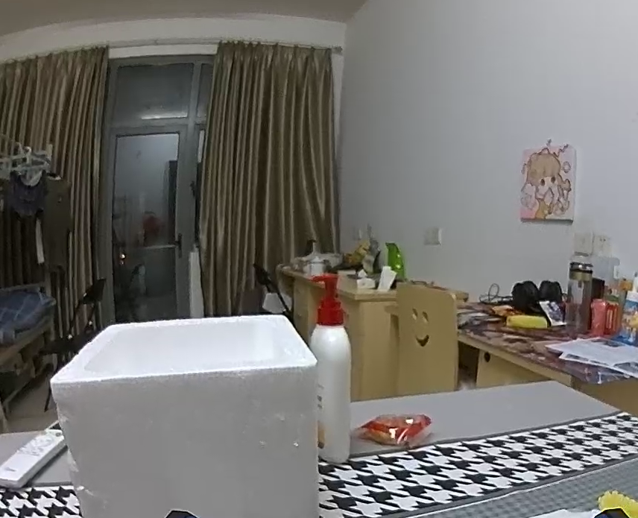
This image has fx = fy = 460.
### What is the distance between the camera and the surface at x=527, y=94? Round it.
Around 6 ft.

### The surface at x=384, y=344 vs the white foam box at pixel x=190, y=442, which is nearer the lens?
Looks like the white foam box at pixel x=190, y=442.

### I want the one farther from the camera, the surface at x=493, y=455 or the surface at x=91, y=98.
The more distant is the surface at x=91, y=98.

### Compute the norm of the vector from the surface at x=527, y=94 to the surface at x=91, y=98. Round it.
Estimated: 11 ft.

